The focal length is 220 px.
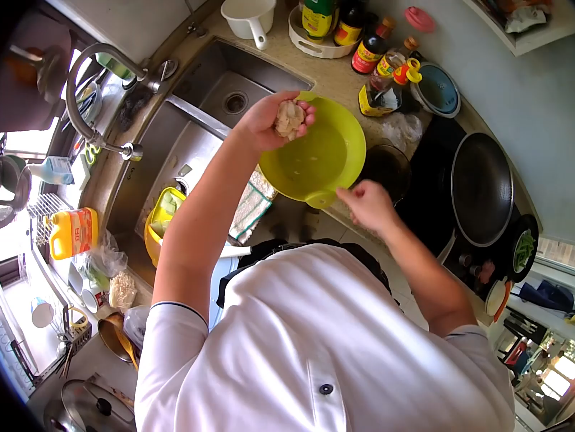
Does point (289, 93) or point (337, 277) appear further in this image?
point (289, 93)

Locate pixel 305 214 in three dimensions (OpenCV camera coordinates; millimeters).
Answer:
(110, -6, 1344)

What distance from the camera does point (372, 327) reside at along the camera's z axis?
213mm

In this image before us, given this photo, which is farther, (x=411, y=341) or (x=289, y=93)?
(x=289, y=93)

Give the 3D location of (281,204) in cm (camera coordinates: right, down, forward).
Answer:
(-3.9, -6.9, 137.0)

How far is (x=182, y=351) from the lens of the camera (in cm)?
18.9

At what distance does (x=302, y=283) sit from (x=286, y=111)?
26.7 centimetres

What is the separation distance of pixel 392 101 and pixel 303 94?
253 millimetres

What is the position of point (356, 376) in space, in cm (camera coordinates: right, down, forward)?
(6.4, 15.7, 16.7)

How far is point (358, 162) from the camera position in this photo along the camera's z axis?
0.471 metres

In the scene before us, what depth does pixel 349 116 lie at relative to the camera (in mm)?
452

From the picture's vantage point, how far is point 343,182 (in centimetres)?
47.9

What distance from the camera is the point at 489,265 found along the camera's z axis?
22.53 inches

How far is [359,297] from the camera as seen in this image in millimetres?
255

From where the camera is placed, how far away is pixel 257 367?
0.578 feet

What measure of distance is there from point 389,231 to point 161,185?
813 mm

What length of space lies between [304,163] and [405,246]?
309mm

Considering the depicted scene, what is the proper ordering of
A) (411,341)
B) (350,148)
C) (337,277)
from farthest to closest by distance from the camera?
(350,148), (337,277), (411,341)

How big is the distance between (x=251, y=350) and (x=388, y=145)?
0.515 meters

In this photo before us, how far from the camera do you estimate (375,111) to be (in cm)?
48.5

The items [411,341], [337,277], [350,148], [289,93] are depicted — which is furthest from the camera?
[350,148]

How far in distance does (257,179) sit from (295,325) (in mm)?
393

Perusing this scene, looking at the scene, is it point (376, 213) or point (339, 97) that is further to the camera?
point (339, 97)
